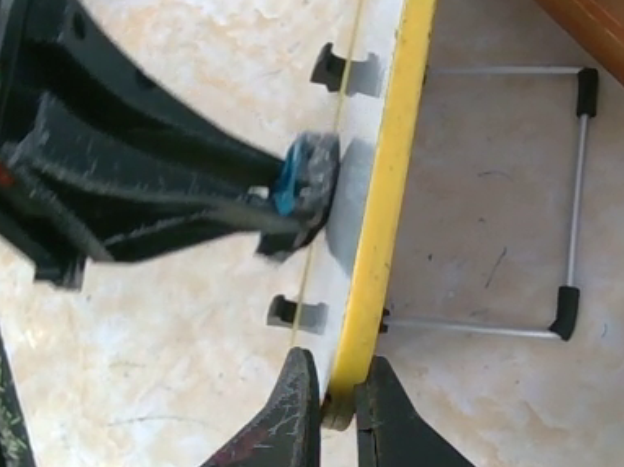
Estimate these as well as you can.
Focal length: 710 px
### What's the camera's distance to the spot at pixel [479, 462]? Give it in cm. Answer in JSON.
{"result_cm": 34.0}

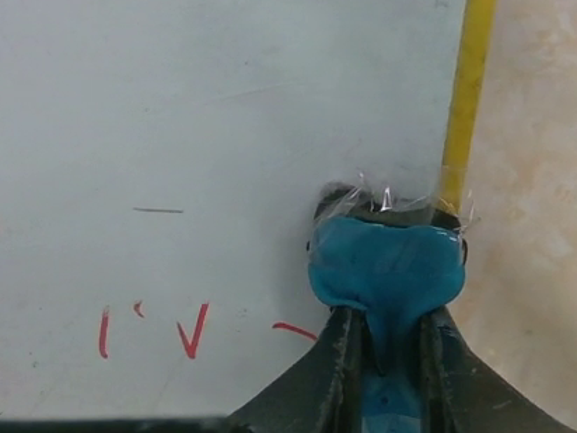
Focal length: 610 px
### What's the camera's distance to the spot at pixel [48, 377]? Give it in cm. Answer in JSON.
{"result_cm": 19.0}

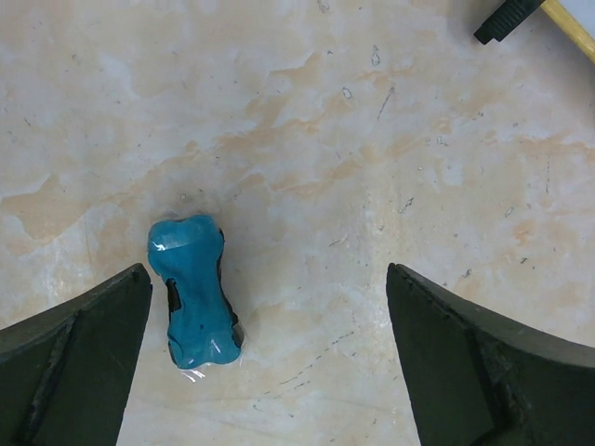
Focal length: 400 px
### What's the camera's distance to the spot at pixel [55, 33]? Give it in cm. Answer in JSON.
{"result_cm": 18.8}

